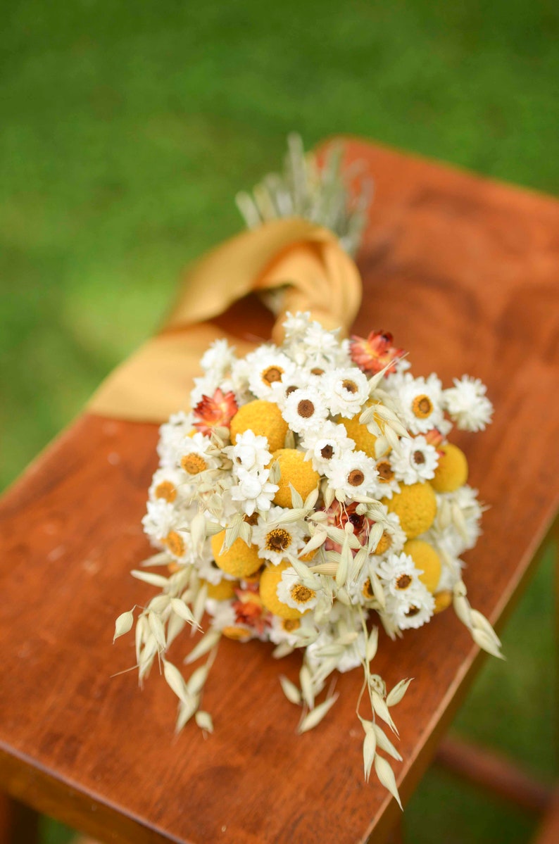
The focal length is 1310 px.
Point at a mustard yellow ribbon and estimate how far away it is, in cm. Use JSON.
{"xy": [220, 286], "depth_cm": 91.5}
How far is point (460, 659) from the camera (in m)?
0.745
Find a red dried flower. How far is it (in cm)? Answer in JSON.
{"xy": [374, 352], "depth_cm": 71.9}
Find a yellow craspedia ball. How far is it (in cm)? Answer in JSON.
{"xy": [272, 593], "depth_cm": 68.7}
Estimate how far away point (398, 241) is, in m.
0.999
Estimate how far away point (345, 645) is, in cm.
70.8
